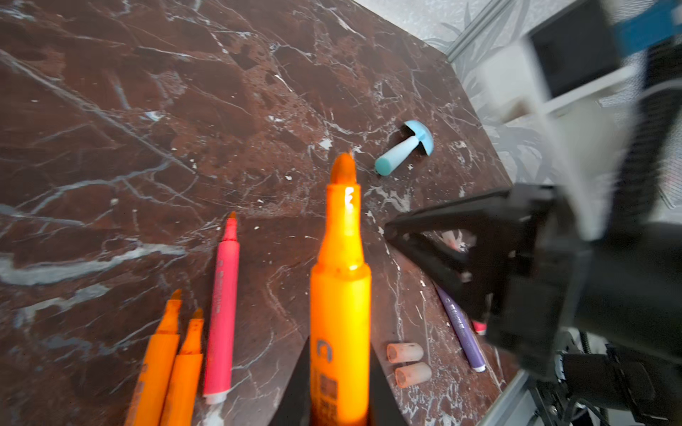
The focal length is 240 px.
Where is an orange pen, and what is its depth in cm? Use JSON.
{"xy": [342, 274], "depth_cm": 5.5}
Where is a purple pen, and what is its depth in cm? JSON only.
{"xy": [458, 321], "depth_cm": 29.4}
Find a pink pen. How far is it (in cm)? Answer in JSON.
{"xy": [223, 309], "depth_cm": 16.7}
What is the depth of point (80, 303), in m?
0.142
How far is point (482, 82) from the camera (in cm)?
11.9
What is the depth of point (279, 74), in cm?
30.7
